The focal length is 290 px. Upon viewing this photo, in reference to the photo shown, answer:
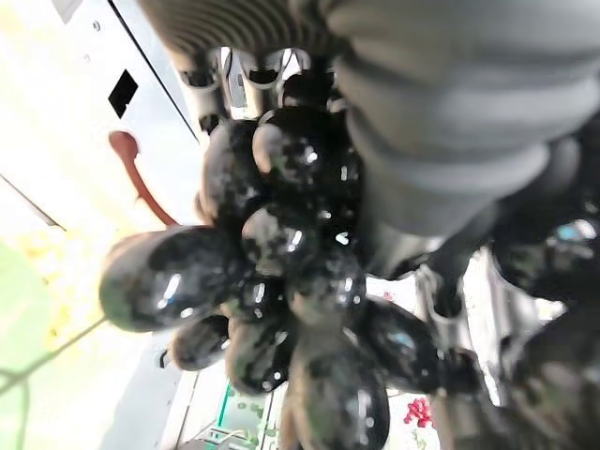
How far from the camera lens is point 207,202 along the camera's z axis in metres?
0.08

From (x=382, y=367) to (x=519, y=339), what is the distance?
0.06 metres

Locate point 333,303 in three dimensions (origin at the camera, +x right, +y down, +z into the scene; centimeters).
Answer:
(0.6, 1.4, 6.4)

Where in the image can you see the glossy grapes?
[273, 282]

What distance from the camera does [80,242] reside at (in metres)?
0.33

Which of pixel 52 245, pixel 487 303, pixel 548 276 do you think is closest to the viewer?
pixel 548 276

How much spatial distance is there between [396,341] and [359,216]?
30 millimetres

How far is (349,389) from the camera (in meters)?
0.06

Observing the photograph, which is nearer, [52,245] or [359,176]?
[359,176]

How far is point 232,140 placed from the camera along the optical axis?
73 mm

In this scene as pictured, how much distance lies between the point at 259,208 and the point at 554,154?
64 millimetres

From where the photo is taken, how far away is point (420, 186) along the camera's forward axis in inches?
1.82

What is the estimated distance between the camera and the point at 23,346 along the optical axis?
283mm

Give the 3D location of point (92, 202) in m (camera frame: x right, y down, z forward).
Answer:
(-0.245, -0.044, 0.339)

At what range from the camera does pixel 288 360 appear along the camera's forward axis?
2.93 inches

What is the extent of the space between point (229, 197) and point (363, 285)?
0.04 meters

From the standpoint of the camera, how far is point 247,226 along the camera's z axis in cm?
6.6

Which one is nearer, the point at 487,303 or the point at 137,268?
the point at 137,268
